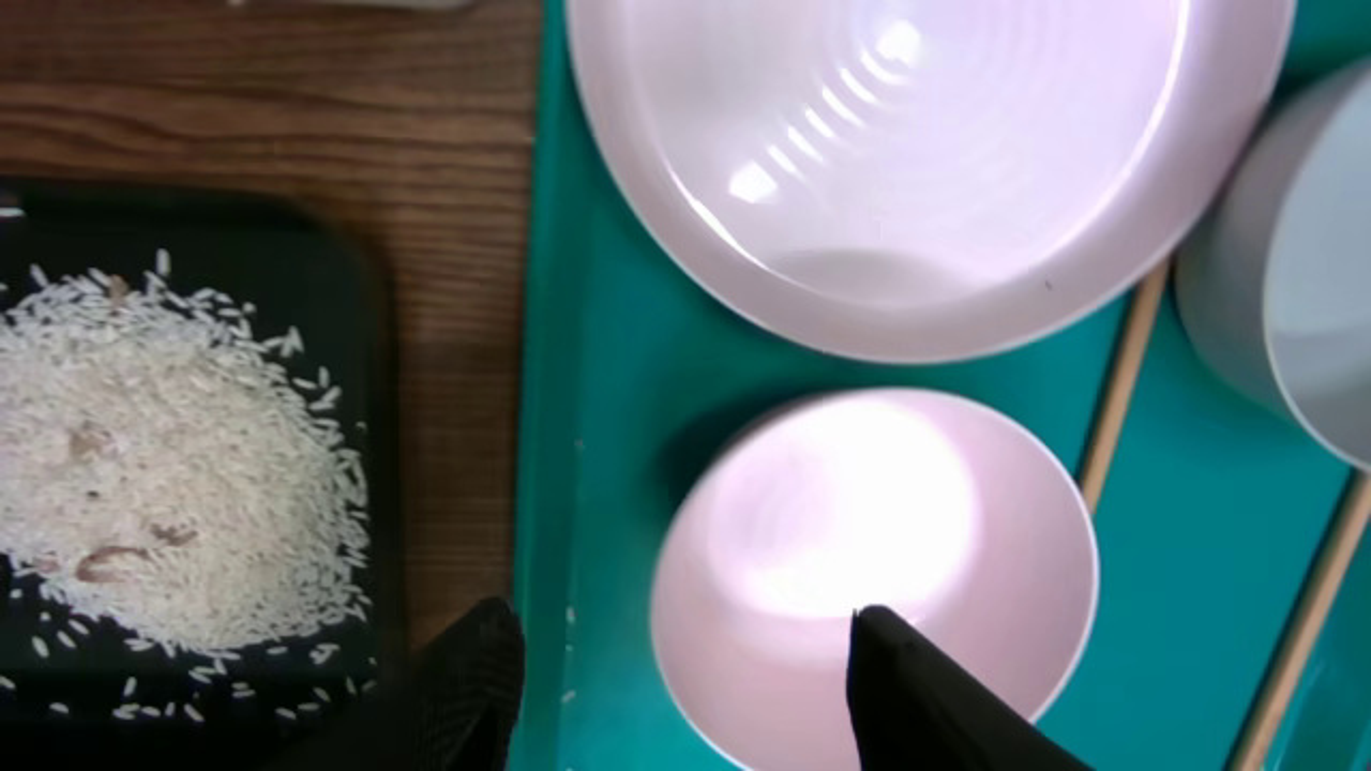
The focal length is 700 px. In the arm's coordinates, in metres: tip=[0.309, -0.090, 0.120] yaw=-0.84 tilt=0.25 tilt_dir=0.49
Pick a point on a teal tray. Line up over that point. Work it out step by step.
Teal tray: at (654, 373)
Where the gripper would land: (660, 412)
Offset right in the image ≈ -0.001 m
Offset up in the image ≈ 0.012 m
Image right, in the arm's axes = (cos(yaw), sin(yaw)) = (cos(-0.84), sin(-0.84)) = (0.667, -0.745)
Image up, in the arm's axes = (-sin(yaw), cos(yaw)) = (0.745, 0.667)
Move = offset right · image right + offset up · image up = -0.001 · (0.667, -0.745) + 0.012 · (0.745, 0.667) = (0.008, 0.009) m
New position = tip + move = (0.309, -0.090) + (0.008, 0.009) = (0.317, -0.081) m
Distance to move = √(0.008² + 0.009²) = 0.012 m
Lined up before moving (within 0.02 m)? 0.012 < 0.02, so yes
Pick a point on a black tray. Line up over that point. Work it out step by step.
Black tray: at (249, 247)
Where the gripper would land: (660, 412)
Offset right in the image ≈ -0.117 m
Offset up in the image ≈ 0.049 m
Image right, in the arm's axes = (cos(yaw), sin(yaw)) = (cos(-0.84), sin(-0.84)) = (0.667, -0.745)
Image up, in the arm's axes = (-sin(yaw), cos(yaw)) = (0.745, 0.667)
Move = offset right · image right + offset up · image up = -0.117 · (0.667, -0.745) + 0.049 · (0.745, 0.667) = (-0.042, 0.120) m
New position = tip + move = (0.309, -0.090) + (-0.042, 0.120) = (0.267, 0.030) m
Distance to move = √((-0.042)² + 0.120²) = 0.127 m
Lined up before moving (within 0.02 m)? 0.127 ≥ 0.02, so no
